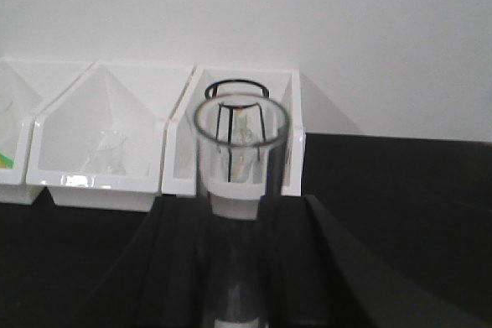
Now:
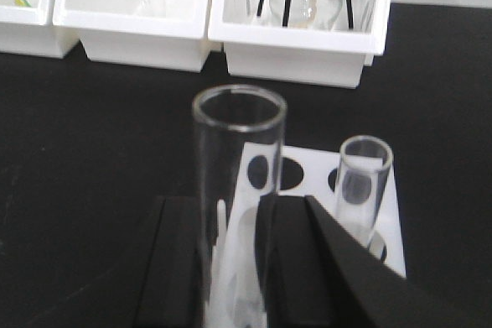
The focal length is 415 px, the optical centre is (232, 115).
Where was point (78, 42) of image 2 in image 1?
[44, 188]
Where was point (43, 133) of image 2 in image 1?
[18, 288]
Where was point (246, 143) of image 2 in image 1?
out of view
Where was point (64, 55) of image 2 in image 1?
[32, 202]
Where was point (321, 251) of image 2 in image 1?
on the gripper
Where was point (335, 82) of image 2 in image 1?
hidden
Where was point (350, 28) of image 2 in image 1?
hidden
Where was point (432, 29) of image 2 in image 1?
[342, 160]
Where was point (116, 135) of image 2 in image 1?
[84, 285]
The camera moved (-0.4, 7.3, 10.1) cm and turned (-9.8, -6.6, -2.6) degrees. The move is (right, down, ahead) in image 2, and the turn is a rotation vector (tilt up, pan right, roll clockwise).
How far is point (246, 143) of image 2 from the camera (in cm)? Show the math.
In image 1: out of view, so can't triangulate
Estimated depth ~ 8.6 cm
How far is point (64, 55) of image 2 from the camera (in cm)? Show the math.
In image 1: (32, 202)
Lens distortion: small
Without the rotation = (32, 202) rotated by (9.8, 6.6, 2.6) degrees = (89, 120)
Shift in y = 120 - 55 = 65 px
Pixels from centre = 120 - 115 = 5 px
Depth = (focal length * move down - pixels from centre * move ahead) / shift = (415 * 7.3 - 5 * 10.1) / 65 = (3029.5 - 50.5) / 65 = 2979 / 65 = 45.8 cm
